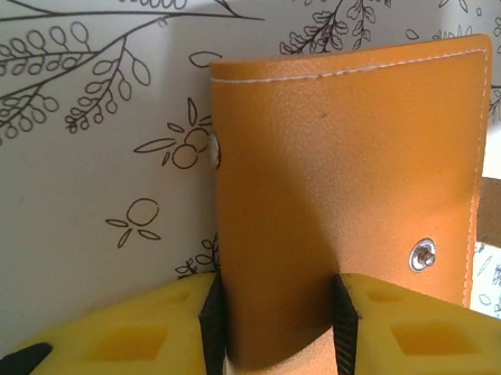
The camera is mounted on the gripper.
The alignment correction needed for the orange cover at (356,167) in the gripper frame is 16 millimetres to the right and 27 millimetres up.
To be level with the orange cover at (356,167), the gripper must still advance 7 millimetres.
